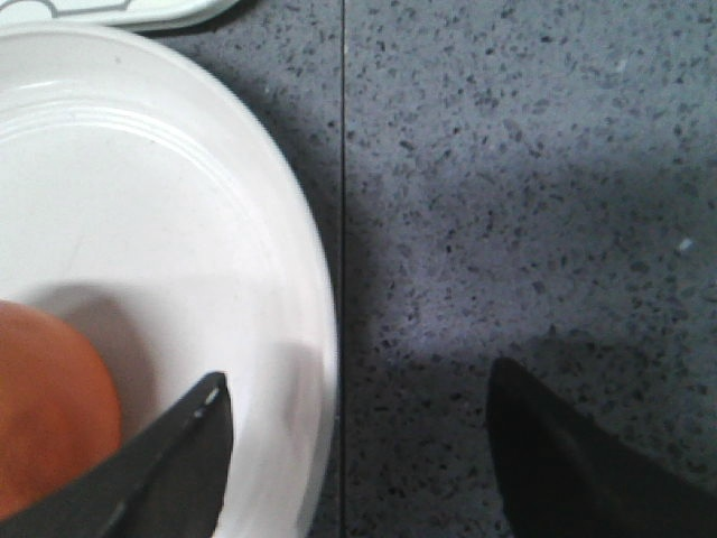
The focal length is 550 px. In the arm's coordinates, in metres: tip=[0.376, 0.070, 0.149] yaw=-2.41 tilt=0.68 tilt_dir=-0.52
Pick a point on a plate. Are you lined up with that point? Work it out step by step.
Plate: at (168, 168)
Where the gripper would land, going straight down: (396, 408)
Gap right in the image ≈ -0.065 m
Gap up in the image ≈ 0.070 m
Image right, in the arm's axes = (cos(yaw), sin(yaw)) = (cos(-2.41), sin(-2.41)) = (-0.744, -0.668)
Image up, in the arm's axes = (-sin(yaw), cos(yaw)) = (0.668, -0.744)
Move = gap right × image right + gap up × image up = -0.065 × (-0.744, -0.668) + 0.070 × (0.668, -0.744) = (0.095, -0.009) m
Goal = tip + move = (0.376, 0.070) + (0.095, -0.009) = (0.471, 0.061) m
Length of the move = √(0.095² + (-0.009)²) = 0.095 m
Lined up (within 0.02 m)? 0.095 ≥ 0.02, so no
